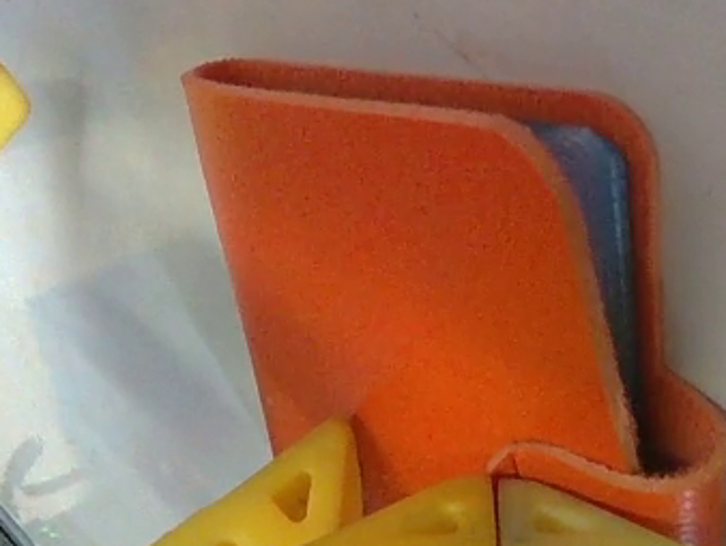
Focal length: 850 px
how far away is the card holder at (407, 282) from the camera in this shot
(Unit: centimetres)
Roughly 9.8 cm
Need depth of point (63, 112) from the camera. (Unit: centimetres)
Roughly 18.9 cm
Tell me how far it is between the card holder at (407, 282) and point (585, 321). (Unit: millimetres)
Roughly 25 mm
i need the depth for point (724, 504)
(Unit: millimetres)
Roughly 83 mm
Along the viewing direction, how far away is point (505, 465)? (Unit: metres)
Roughly 0.095 m
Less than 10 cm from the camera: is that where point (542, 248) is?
Yep
